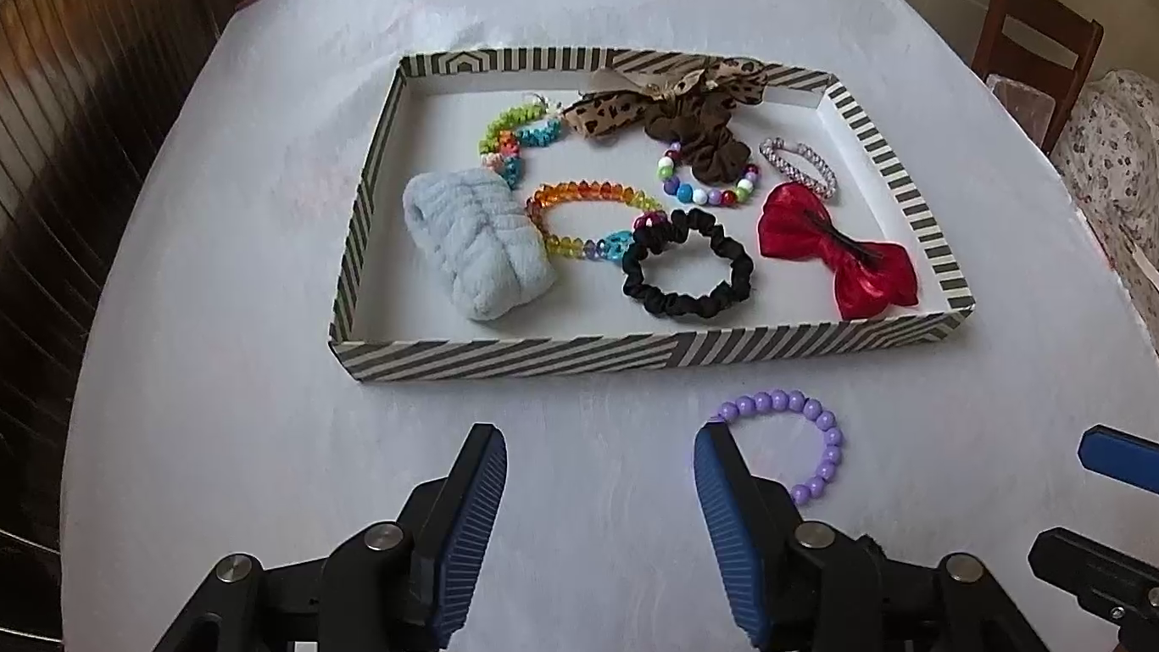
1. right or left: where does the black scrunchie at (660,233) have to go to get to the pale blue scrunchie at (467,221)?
left
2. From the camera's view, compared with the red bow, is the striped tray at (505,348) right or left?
left
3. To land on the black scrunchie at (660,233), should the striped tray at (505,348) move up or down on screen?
up
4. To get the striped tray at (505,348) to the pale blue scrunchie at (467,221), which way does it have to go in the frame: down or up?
up
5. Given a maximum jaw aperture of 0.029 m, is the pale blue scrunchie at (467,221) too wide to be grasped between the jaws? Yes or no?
yes
